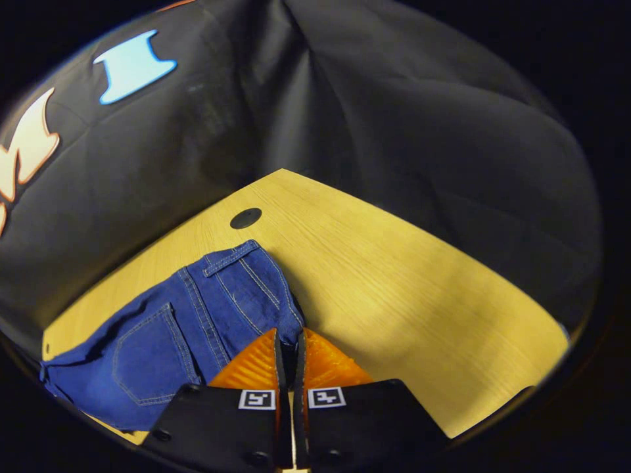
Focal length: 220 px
- depth of the point at (227, 339): 5.9 inches
- the point at (140, 309) / the point at (294, 223) distance: 10.0 inches
- the point at (390, 321) distance from lens: 6.2 inches
- the point at (140, 309) depth estimate: 7.1 inches
- depth order the point at (294, 223) vs the point at (423, 232) - farther: The point at (294, 223)
- the point at (307, 247) vs the point at (428, 297) farther: The point at (307, 247)
